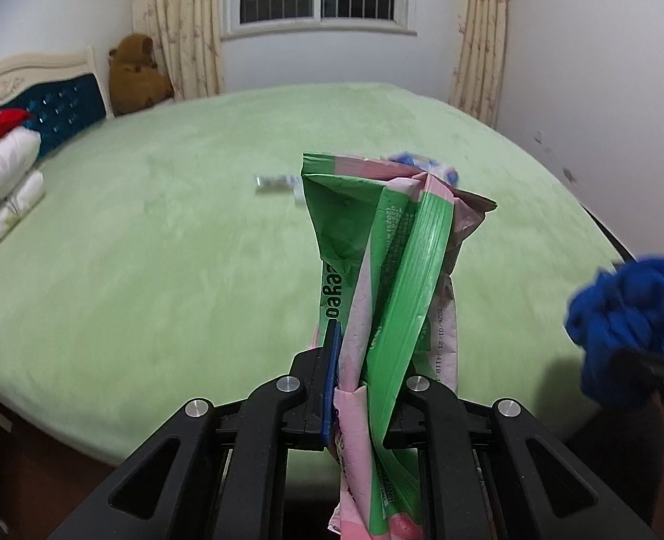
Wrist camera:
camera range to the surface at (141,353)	210 millimeters
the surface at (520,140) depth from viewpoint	1732 millimeters
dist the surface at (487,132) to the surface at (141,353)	857 millimeters
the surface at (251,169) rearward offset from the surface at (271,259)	187 millimeters
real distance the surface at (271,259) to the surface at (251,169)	260 millimeters
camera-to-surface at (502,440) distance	53 millimeters
